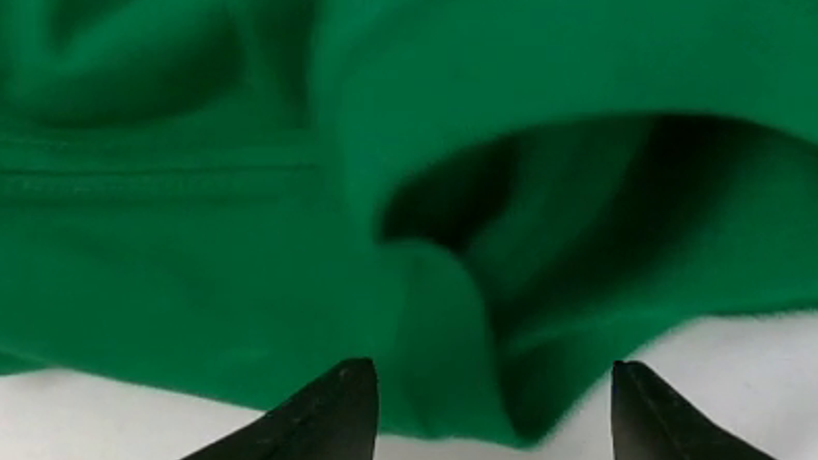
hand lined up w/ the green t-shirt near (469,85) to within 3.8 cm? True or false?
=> false
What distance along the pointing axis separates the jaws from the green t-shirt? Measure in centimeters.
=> about 0.9 cm
